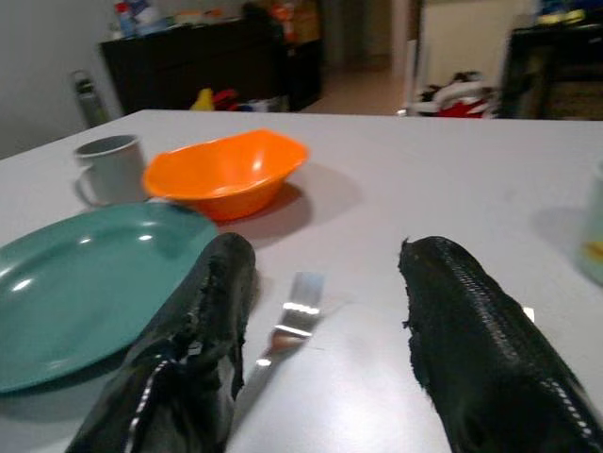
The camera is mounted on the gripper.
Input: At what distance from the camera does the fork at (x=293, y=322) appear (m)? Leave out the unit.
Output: 0.278
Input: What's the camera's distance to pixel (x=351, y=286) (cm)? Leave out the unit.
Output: 30.2
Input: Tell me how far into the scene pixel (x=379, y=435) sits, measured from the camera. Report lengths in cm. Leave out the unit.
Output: 20.3
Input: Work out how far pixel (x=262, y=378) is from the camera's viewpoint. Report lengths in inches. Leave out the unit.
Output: 9.6
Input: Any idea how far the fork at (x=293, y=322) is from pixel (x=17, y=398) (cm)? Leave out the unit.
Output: 19.0
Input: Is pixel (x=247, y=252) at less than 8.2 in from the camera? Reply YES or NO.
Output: YES.
